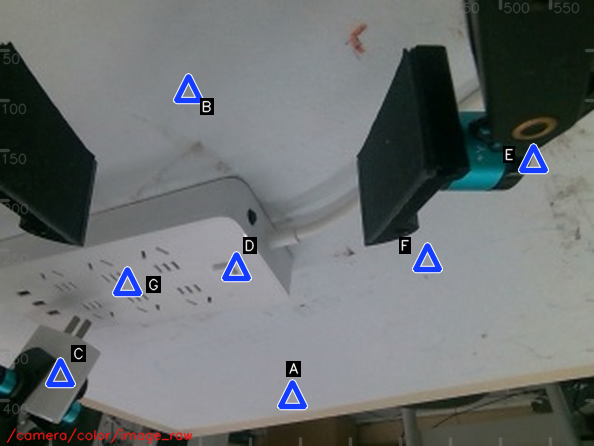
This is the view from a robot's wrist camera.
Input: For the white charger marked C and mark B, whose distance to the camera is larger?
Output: the white charger marked C
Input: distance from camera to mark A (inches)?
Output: 18.6 in
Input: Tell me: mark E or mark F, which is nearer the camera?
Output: mark E
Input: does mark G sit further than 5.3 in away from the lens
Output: yes
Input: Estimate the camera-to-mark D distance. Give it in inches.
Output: 9.1 in
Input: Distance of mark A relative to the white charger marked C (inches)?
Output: 11.5 in
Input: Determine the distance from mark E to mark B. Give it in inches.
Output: 6.5 in
